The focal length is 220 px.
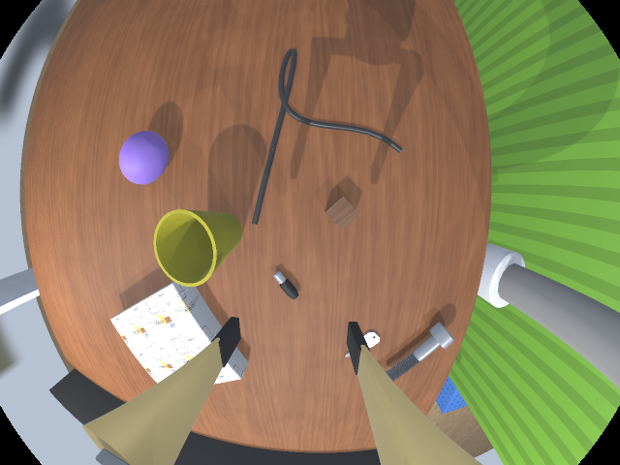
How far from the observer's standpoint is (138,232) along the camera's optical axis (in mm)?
256

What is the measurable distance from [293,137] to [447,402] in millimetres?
1898

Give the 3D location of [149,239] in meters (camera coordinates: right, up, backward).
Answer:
(-0.228, -0.010, -0.257)

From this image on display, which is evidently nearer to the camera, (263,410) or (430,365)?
(430,365)

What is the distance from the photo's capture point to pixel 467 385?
436mm

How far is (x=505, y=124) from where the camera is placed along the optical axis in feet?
1.155

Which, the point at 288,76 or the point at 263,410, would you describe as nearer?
the point at 288,76

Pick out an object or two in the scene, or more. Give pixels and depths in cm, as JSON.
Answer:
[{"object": "box", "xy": [172, 332], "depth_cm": 23.6}, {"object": "cup", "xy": [194, 245], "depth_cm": 21.6}, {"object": "bolt", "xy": [422, 351], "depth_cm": 24.5}, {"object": "block", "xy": [341, 212], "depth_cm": 21.9}, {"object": "ball", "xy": [143, 157], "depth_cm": 18.2}, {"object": "key", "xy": [369, 339], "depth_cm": 26.6}]

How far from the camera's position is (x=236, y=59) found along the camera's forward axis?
8.43 inches

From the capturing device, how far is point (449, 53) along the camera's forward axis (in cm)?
19.9

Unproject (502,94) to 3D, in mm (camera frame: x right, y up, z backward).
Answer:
(492, 353, -330)

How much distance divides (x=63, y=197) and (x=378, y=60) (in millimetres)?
628

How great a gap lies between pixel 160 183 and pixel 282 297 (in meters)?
0.222

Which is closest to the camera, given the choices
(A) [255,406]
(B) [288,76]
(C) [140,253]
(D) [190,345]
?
(B) [288,76]

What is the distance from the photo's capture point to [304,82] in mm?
219

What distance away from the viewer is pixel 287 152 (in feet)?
0.769

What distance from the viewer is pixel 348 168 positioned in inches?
9.26

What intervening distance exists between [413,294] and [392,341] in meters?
0.075
